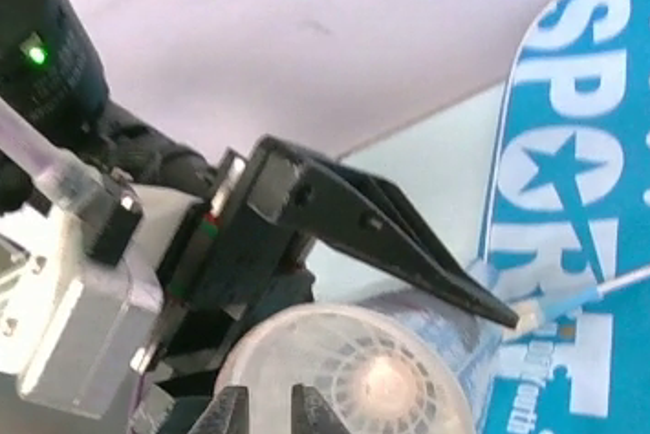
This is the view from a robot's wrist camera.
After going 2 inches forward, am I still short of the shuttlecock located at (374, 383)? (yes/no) No.
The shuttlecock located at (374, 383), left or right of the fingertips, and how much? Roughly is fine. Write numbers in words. One inch to the right.
